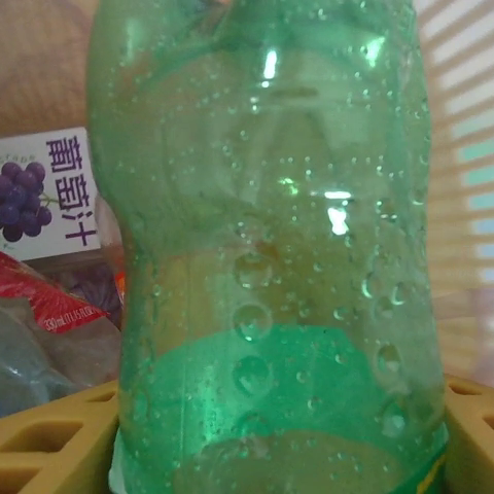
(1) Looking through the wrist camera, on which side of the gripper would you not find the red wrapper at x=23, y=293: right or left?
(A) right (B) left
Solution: A
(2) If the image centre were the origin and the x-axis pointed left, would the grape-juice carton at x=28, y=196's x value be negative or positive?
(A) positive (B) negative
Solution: A
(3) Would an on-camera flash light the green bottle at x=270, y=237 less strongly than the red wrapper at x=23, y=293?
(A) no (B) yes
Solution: A
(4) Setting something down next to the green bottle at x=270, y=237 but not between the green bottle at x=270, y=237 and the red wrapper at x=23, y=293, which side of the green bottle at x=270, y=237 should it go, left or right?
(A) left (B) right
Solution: B
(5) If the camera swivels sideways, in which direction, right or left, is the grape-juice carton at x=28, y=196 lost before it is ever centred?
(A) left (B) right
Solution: B
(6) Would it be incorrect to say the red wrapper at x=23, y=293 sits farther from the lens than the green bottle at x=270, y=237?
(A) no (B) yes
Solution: A
